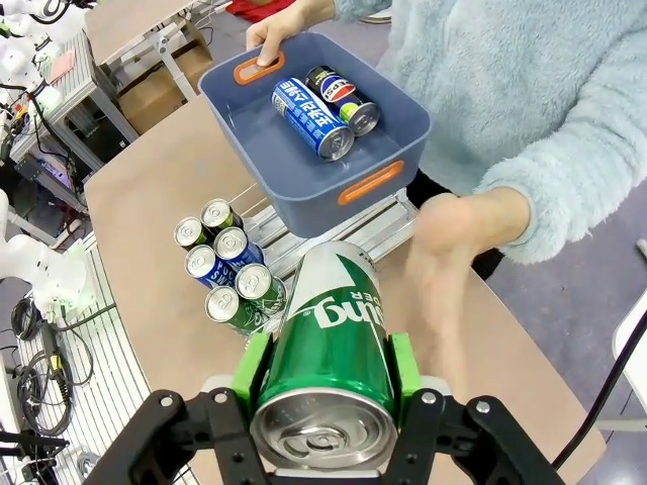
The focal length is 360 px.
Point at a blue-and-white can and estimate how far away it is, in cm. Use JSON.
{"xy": [327, 133], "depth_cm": 39.5}
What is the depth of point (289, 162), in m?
0.44
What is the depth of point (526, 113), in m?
0.39
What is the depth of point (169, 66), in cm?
159.8
